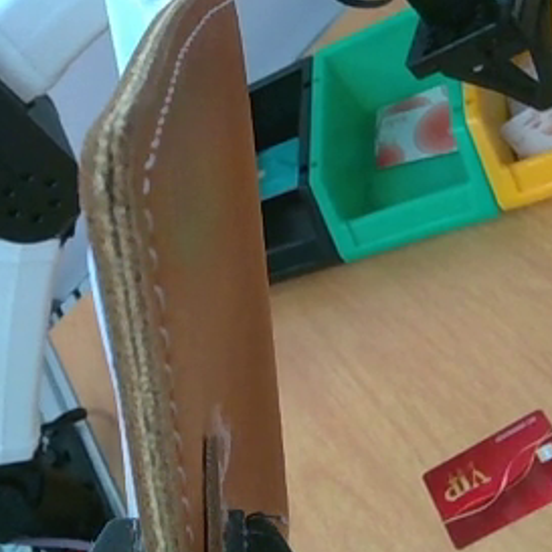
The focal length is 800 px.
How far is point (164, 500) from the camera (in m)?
0.080
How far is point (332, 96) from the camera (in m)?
0.635
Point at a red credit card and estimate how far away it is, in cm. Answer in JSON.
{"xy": [516, 470], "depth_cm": 47.3}
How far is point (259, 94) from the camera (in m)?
0.693
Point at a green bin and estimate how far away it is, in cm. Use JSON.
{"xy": [354, 201], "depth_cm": 61.0}
